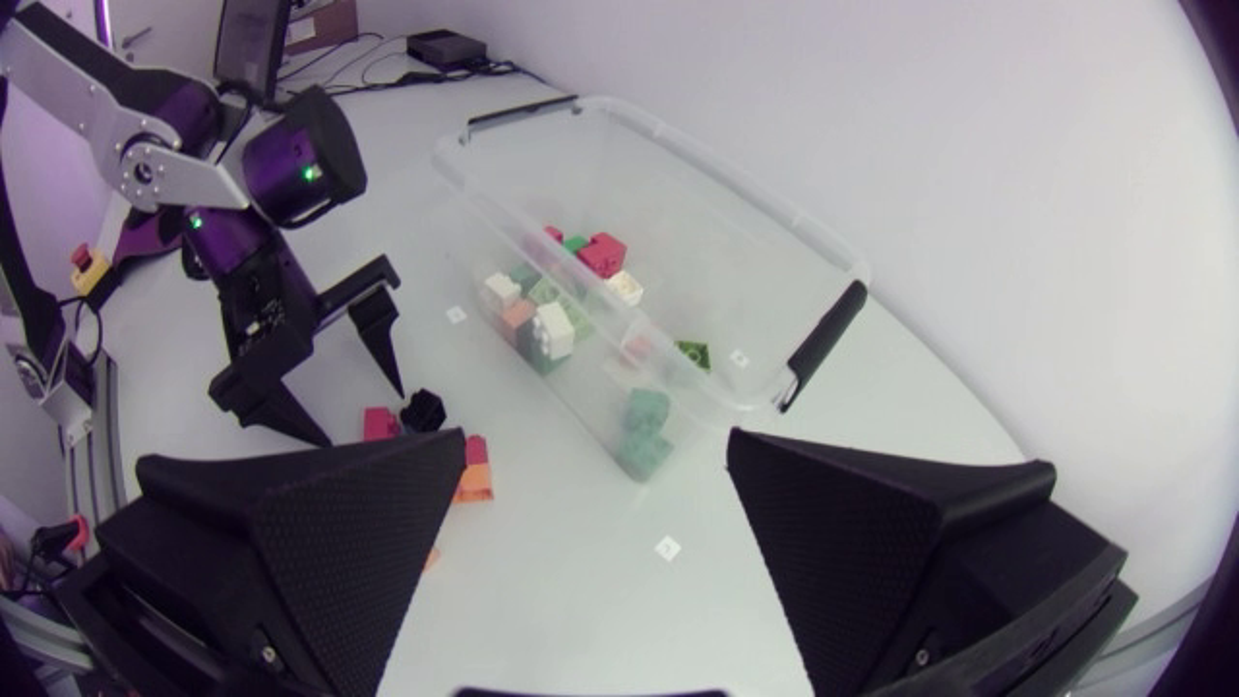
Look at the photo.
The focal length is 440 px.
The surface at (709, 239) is 0.113 meters above the table.
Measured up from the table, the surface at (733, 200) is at 0.154 meters.
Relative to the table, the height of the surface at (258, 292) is 0.161 meters.
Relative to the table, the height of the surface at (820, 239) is 0.171 meters.
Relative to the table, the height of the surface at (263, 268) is 0.169 meters.
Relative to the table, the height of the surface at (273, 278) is 0.164 meters.
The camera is 0.324 meters above the table.
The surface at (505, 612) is 0.000 meters above the table.
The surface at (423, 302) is 0.000 meters above the table.
